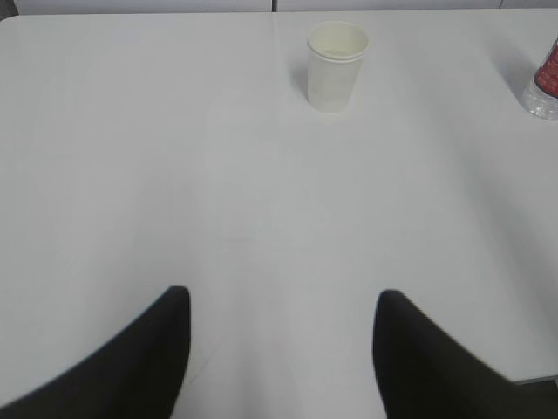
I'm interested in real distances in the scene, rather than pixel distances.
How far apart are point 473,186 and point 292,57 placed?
0.297 m

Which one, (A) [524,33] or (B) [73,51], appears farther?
(A) [524,33]

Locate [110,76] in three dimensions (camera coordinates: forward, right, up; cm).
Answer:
(55.1, -21.5, 15.1)

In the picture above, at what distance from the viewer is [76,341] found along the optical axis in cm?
33.8

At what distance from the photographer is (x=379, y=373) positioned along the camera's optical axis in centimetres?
11.4

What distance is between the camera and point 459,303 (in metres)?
0.374

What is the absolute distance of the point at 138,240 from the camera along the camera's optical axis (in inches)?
15.71

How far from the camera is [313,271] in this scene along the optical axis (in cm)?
38.7

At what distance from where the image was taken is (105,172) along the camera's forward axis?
1.473 ft

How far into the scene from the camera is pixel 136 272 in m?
0.378

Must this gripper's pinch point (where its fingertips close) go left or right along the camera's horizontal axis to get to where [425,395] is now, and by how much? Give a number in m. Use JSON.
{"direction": "right", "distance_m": 0.027}

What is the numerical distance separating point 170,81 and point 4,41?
0.804ft

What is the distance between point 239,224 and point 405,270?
0.528 ft

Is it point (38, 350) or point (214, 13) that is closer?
point (38, 350)

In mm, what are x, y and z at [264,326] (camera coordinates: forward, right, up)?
(353, -12, -108)

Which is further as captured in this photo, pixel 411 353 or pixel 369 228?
pixel 369 228

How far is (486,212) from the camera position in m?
0.439

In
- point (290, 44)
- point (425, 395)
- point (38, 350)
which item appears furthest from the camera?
point (290, 44)

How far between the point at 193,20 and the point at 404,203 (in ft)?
1.389

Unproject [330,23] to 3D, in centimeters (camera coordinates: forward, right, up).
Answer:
(50.2, 6.0, 20.0)

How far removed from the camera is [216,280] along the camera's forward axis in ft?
1.238

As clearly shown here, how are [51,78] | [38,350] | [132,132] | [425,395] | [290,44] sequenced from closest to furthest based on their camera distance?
[425,395] → [38,350] → [132,132] → [51,78] → [290,44]

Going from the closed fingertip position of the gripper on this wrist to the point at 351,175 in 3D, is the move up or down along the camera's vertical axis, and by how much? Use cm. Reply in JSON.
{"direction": "up", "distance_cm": 5.4}

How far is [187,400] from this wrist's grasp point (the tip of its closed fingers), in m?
0.238

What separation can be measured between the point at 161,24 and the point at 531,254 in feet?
1.832

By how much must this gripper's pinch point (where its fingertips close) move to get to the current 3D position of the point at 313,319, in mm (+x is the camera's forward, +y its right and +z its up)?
(238, 26, -72)

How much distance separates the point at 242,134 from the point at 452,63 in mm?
326
